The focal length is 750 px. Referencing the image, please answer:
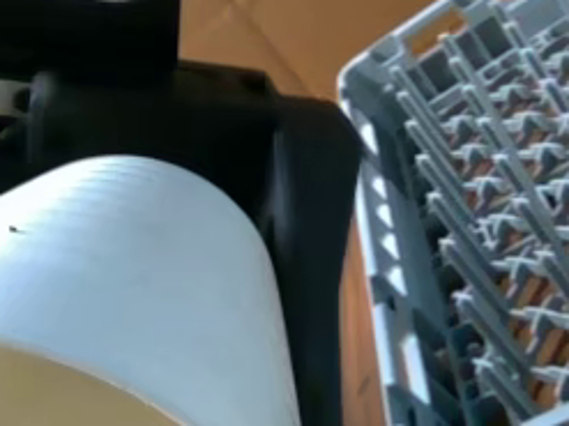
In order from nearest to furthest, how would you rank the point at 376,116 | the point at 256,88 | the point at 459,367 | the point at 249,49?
1. the point at 256,88
2. the point at 459,367
3. the point at 376,116
4. the point at 249,49

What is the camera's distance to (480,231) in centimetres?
58.7

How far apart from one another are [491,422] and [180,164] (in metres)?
0.377

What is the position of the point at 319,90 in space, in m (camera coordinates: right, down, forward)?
(0.044, -0.154, 0.945)

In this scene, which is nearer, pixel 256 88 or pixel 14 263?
pixel 14 263

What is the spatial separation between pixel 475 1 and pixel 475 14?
1.3cm

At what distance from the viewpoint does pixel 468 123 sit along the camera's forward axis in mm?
685

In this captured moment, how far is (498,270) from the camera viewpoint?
549mm

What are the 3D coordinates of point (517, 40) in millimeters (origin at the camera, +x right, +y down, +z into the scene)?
(201, -149, 644)

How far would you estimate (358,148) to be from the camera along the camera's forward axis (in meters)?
0.166

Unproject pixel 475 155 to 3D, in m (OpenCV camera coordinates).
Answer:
(0.168, -0.050, 0.653)

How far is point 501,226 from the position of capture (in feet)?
1.862

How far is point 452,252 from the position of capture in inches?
20.06

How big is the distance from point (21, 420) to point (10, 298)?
5.2cm

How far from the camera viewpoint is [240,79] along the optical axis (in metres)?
0.176

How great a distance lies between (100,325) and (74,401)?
52 millimetres

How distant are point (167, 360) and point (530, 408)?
0.413 meters

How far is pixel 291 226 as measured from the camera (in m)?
0.148

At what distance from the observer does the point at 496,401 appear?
1.574 feet

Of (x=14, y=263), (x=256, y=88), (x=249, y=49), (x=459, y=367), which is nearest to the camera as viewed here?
(x=14, y=263)

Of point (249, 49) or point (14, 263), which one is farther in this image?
point (249, 49)

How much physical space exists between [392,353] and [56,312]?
38.9 centimetres

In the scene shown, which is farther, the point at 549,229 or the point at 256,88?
the point at 549,229
